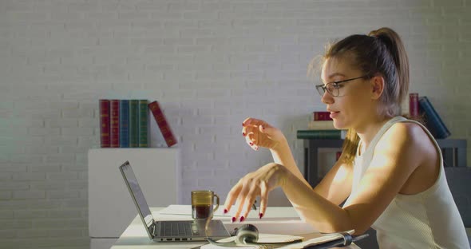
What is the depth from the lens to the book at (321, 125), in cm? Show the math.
Edges: (307, 125), (333, 125)
True size across the line of sight ≈ 19.1 cm
Size in pixels = 333 - 307 = 26 px
Focal length ≈ 580 px
Distance from the camera = focal length * true size / size in pixels = 580 * 19.1 / 26 = 426.1 cm
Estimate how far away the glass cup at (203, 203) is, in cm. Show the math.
Edges: (205, 190), (205, 219)
True size across the line of sight ≈ 11.5 cm
Size in pixels = 219 - 190 = 29 px
Distance from the camera = focal length * true size / size in pixels = 580 * 11.5 / 29 = 230.0 cm
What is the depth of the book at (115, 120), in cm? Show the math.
Edges: (114, 99), (114, 147)
True size across the line of sight ≈ 35.4 cm
Size in pixels = 147 - 99 = 48 px
Distance from the camera = focal length * true size / size in pixels = 580 * 35.4 / 48 = 427.8 cm
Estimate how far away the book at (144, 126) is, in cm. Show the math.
Edges: (144, 99), (144, 147)
True size across the line of sight ≈ 35.5 cm
Size in pixels = 147 - 99 = 48 px
Distance from the camera = focal length * true size / size in pixels = 580 * 35.5 / 48 = 429.0 cm
